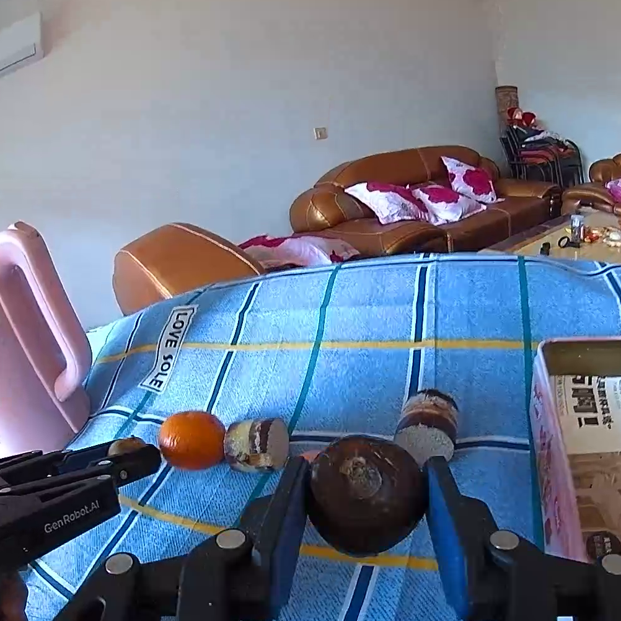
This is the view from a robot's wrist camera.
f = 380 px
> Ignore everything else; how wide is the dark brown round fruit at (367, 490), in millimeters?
The dark brown round fruit at (367, 490): about 35 mm.
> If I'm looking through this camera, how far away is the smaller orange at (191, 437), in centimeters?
I'd estimate 20.9 cm.
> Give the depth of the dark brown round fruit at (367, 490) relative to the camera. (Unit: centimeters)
It's 10.1 cm away.
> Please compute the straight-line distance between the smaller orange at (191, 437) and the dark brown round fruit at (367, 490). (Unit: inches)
My estimate is 5.9 in.
